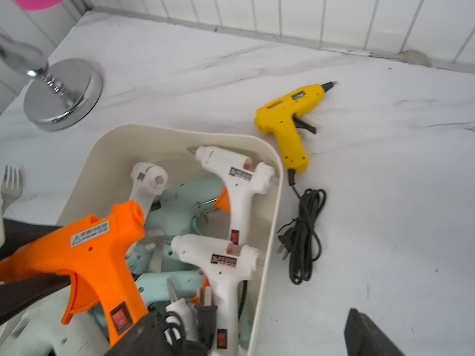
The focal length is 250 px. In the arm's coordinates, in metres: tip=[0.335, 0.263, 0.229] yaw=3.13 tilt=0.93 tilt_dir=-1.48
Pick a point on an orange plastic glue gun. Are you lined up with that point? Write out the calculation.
Orange plastic glue gun: at (83, 251)
Where the gripper would land if it went straight down: (282, 321)
Offset right in the picture ≈ -0.133 m
Offset up in the picture ≈ 0.041 m
Picture right, in the arm's axes = (cos(yaw), sin(yaw)) = (cos(3.13), sin(3.13)) = (-1.000, 0.012)
Picture up, in the arm's axes = (-sin(yaw), cos(yaw)) = (-0.012, -1.000)
Move = offset right * picture right + offset up * picture up = -0.133 * (-1.000, 0.012) + 0.041 * (-0.012, -1.000) = (0.133, -0.043) m
New position = tip + move = (0.335, 0.263) + (0.133, -0.043) = (0.468, 0.220) m
Length of the move = sqrt(0.133^2 + (-0.043)^2) = 0.140 m
Lined up (within 0.02 m)? 0.140 >= 0.02, so no
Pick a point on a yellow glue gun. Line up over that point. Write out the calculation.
Yellow glue gun: at (277, 119)
Where the gripper would land if it went straight down: (282, 321)
Offset right in the picture ≈ 0.005 m
Offset up in the picture ≈ 0.245 m
Picture right, in the arm's axes = (cos(yaw), sin(yaw)) = (cos(3.13), sin(3.13)) = (-1.000, 0.012)
Picture up, in the arm's axes = (-sin(yaw), cos(yaw)) = (-0.012, -1.000)
Move = offset right * picture right + offset up * picture up = 0.005 * (-1.000, 0.012) + 0.245 * (-0.012, -1.000) = (-0.008, -0.245) m
New position = tip + move = (0.335, 0.263) + (-0.008, -0.245) = (0.327, 0.018) m
Length of the move = sqrt((-0.008)^2 + (-0.245)^2) = 0.245 m
Lined up before the move (within 0.02 m)? 0.245 >= 0.02, so no
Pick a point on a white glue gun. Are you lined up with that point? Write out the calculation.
White glue gun: at (245, 183)
Where the gripper would land if it went straight down: (282, 321)
Offset right in the picture ≈ -0.034 m
Offset up in the picture ≈ 0.131 m
Picture right, in the arm's axes = (cos(yaw), sin(yaw)) = (cos(3.13), sin(3.13)) = (-1.000, 0.012)
Picture up, in the arm's axes = (-sin(yaw), cos(yaw)) = (-0.012, -1.000)
Move = offset right * picture right + offset up * picture up = -0.034 * (-1.000, 0.012) + 0.131 * (-0.012, -1.000) = (0.032, -0.131) m
New position = tip + move = (0.335, 0.263) + (0.032, -0.131) = (0.367, 0.132) m
Length of the move = sqrt(0.032^2 + (-0.131)^2) = 0.135 m
Lined up (within 0.02 m)? 0.135 >= 0.02, so no
